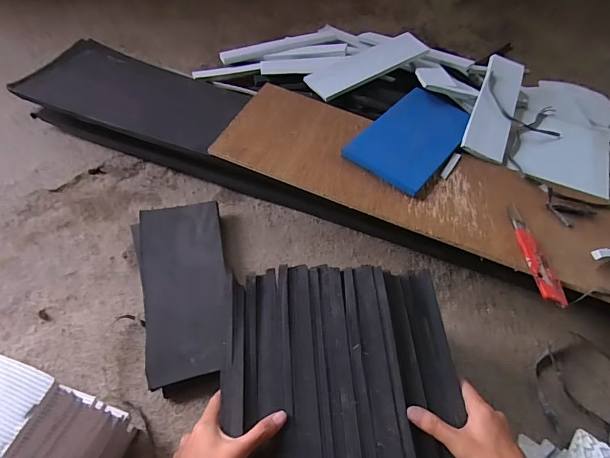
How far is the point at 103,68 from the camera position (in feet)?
2.586

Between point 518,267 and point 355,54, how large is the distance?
1.897 ft

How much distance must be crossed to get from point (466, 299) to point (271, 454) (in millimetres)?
405

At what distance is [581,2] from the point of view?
1.248m

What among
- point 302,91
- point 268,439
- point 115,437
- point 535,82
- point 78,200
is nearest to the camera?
point 268,439

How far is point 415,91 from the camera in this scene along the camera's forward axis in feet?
2.644

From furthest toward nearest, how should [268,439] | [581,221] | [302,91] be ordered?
[302,91] > [581,221] > [268,439]

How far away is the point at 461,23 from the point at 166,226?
3.418ft

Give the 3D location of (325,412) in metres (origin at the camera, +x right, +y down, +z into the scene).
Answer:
(0.020, 0.173, 0.367)

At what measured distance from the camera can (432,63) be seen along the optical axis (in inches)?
34.10

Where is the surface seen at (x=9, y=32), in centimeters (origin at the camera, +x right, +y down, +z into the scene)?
(-72.5, -48.4, 99.2)

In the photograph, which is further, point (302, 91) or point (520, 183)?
point (302, 91)

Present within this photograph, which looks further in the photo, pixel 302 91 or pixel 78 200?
pixel 302 91

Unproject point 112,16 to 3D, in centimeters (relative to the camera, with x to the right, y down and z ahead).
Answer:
(-50.4, -55.6, 104.5)

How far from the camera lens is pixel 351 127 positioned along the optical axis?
28.79 inches

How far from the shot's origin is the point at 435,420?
1.141 feet

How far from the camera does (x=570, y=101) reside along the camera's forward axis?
86.9cm

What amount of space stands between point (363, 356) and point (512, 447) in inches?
5.83

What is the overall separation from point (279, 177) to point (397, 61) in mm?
425

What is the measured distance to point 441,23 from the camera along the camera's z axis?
111.3cm

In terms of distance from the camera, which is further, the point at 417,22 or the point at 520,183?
the point at 417,22

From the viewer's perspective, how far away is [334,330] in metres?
0.408

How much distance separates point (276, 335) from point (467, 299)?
1.174ft
